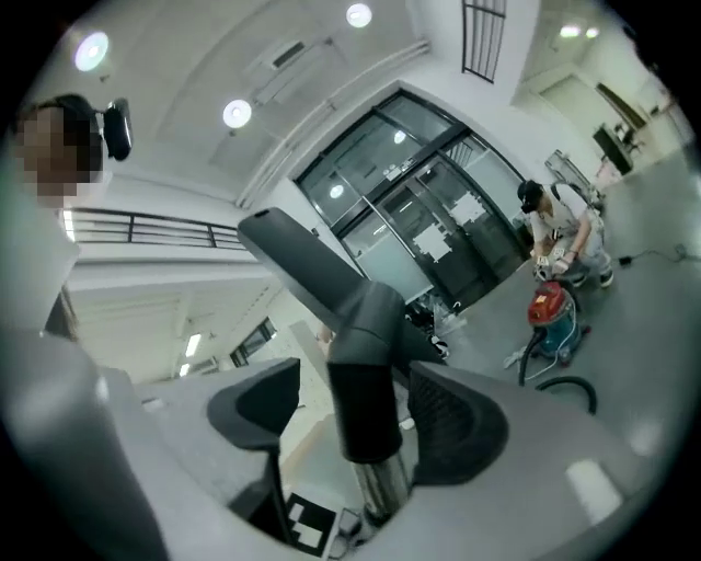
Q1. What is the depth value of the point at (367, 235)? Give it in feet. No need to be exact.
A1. 11 feet

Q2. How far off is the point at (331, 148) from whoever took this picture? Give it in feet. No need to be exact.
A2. 11 feet

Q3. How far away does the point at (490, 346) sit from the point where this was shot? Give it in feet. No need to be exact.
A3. 4 feet

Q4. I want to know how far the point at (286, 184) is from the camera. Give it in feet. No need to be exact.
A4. 11 feet

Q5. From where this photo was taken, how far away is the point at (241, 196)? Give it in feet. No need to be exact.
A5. 11 feet

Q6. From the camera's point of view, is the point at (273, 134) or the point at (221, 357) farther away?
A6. the point at (221, 357)

